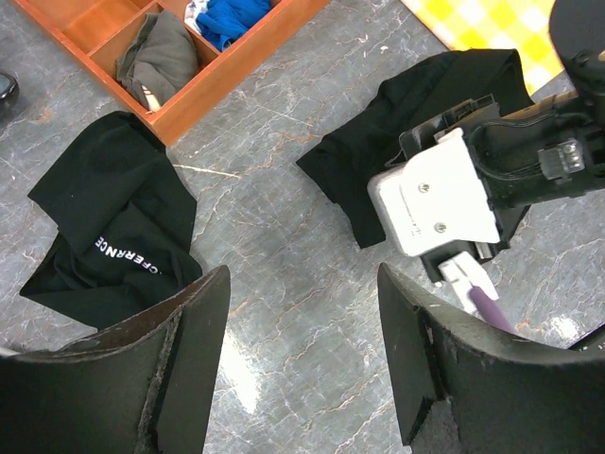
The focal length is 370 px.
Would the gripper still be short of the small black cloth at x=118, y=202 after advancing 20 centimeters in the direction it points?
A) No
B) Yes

A

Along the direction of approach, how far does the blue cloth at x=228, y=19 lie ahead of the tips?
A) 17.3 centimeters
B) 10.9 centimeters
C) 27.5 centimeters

C

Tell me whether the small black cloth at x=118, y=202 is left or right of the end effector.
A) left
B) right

A

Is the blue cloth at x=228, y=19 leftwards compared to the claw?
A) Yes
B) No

A

